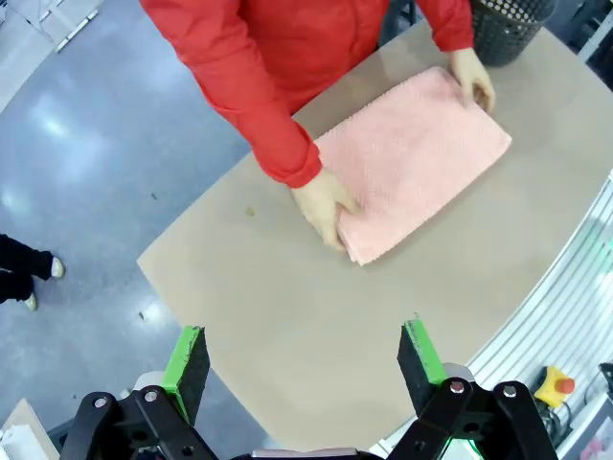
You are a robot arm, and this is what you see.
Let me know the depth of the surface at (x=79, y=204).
Approximately 1752 mm
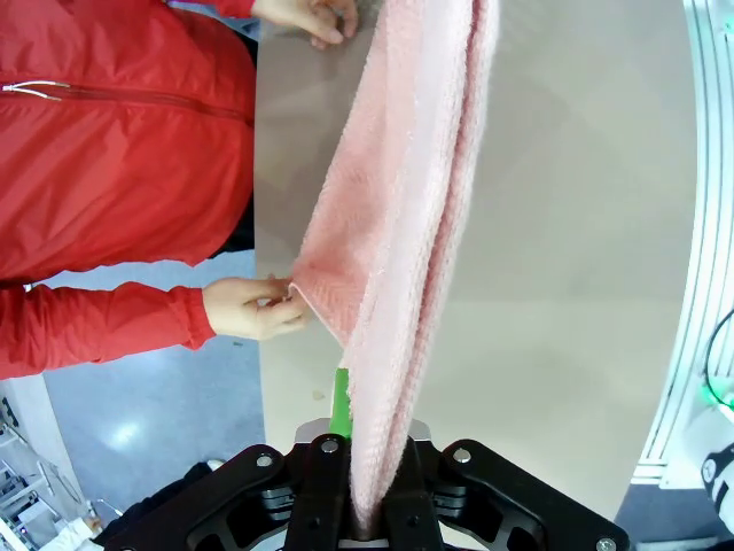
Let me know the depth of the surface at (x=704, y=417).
Approximately 528 mm
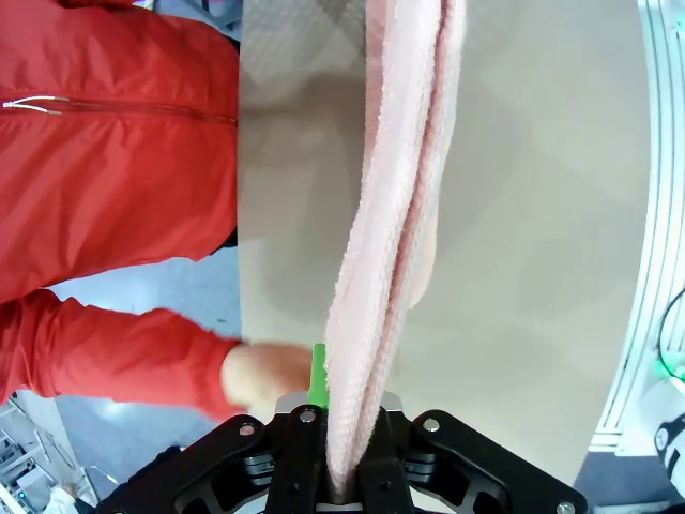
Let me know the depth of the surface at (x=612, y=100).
Approximately 386 mm
